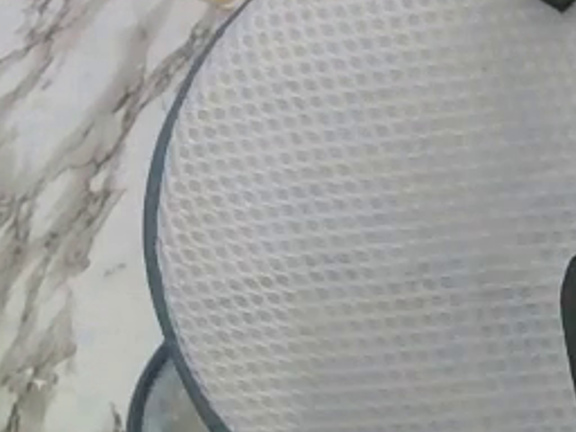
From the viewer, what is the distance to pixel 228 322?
0.797 feet

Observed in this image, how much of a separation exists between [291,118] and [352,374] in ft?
0.208

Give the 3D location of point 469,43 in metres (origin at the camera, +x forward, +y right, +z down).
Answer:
(0.224, 0.042, -0.040)

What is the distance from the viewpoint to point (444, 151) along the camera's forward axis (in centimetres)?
22.8

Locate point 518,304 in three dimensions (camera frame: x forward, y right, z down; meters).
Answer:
(0.226, 0.053, 0.020)

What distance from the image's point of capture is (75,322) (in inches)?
18.53

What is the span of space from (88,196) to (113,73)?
85 mm

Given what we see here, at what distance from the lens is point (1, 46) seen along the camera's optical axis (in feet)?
2.006

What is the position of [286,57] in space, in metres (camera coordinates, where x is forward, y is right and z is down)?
(0.236, 0.000, -0.039)

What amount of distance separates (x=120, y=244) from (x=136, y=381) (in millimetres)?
77

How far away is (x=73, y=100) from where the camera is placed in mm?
558

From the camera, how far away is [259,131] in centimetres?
23.9

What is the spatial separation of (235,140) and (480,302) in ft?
0.232

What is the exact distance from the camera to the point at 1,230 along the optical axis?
524 millimetres

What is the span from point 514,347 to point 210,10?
1.227 ft

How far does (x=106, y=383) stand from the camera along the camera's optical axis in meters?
0.446

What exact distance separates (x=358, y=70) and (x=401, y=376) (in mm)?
74

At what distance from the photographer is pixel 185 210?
24.5 centimetres
